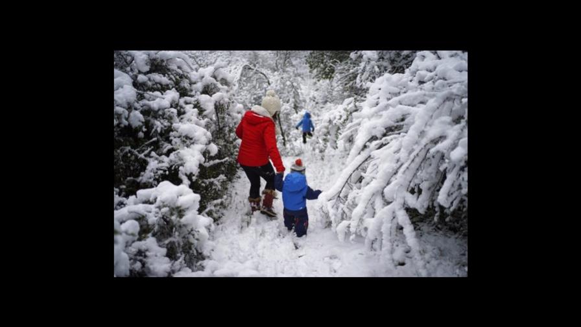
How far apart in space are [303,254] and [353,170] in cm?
131

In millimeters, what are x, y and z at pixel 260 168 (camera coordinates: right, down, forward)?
(-452, 73, 3797)

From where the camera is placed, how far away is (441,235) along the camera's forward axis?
10.8 feet

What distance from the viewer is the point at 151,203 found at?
254 cm

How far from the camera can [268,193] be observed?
3996 mm

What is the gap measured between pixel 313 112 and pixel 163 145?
6413 millimetres

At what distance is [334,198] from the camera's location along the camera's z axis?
3.10m

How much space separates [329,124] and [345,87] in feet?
3.55

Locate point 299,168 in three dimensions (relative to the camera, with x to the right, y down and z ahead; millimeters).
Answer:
(119, 66, 3447)

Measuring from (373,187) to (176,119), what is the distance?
2737mm

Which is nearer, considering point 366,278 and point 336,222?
point 366,278

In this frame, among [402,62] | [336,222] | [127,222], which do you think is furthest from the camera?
[402,62]

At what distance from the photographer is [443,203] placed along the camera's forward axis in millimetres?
2051

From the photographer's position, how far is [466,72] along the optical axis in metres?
2.28

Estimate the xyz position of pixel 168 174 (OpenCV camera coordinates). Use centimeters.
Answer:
(-159, 14, 329)

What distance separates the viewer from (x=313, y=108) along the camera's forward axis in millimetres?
9062

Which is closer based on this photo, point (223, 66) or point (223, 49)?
point (223, 49)

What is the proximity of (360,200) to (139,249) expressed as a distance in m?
2.12

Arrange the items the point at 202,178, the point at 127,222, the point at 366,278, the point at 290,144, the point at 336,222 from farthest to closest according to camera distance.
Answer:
1. the point at 290,144
2. the point at 202,178
3. the point at 336,222
4. the point at 366,278
5. the point at 127,222

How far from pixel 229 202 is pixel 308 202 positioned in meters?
1.44

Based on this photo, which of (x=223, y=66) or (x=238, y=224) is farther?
(x=223, y=66)

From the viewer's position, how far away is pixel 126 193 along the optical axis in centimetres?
296

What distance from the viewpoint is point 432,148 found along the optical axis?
2.01m
